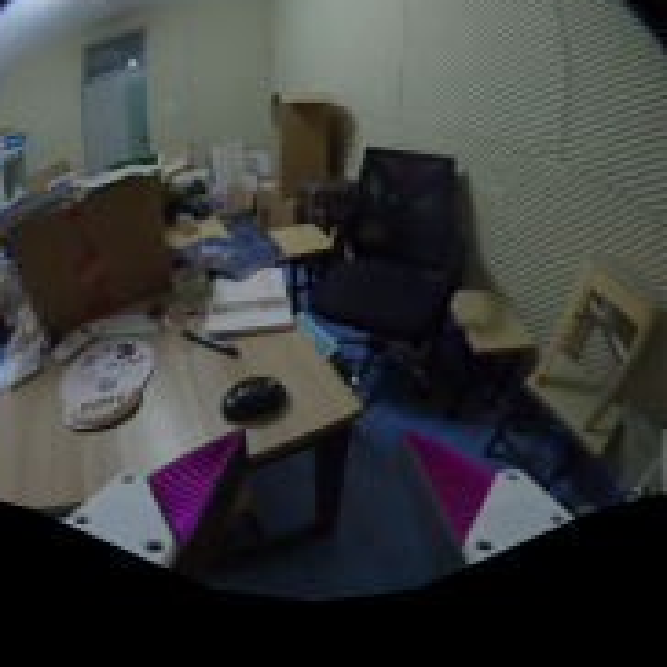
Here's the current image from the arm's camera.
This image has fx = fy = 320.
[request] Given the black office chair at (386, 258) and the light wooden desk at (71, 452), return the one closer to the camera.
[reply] the light wooden desk
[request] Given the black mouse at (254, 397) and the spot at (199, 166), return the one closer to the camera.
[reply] the black mouse at (254, 397)
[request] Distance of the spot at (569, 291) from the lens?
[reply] approximately 988 mm
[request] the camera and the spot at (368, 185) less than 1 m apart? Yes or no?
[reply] no
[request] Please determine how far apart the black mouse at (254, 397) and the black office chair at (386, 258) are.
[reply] approximately 1200 mm
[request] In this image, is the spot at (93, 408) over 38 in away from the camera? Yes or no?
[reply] no
